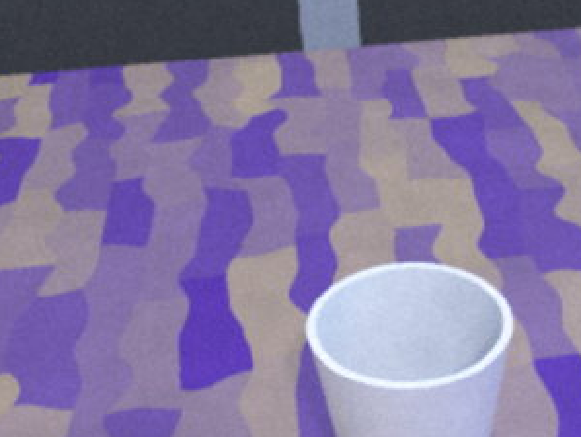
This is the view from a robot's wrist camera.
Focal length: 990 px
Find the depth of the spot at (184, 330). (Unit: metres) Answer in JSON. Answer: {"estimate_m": 0.539}
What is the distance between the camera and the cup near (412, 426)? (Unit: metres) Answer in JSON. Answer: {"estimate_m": 0.355}
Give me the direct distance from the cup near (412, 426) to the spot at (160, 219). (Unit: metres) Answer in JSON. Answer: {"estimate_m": 0.321}
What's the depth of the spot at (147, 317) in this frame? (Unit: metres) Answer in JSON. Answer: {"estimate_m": 0.553}
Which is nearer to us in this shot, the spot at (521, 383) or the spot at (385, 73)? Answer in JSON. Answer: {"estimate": "spot at (521, 383)"}
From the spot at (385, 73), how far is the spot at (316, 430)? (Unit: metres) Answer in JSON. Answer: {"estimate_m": 0.415}
